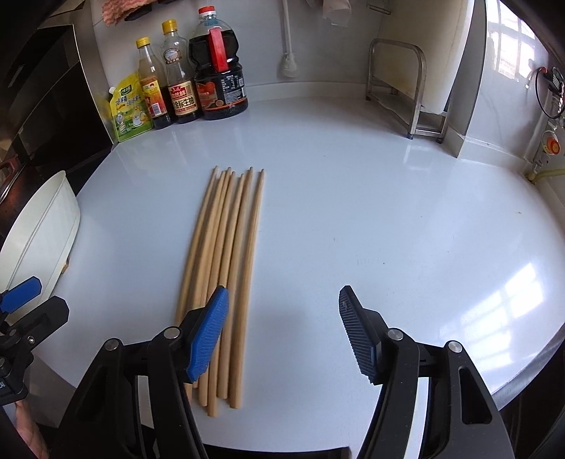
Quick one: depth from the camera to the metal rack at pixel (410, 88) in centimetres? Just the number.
24.9
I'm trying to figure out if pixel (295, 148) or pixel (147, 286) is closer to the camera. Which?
pixel (147, 286)
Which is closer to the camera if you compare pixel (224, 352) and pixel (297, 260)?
pixel (224, 352)
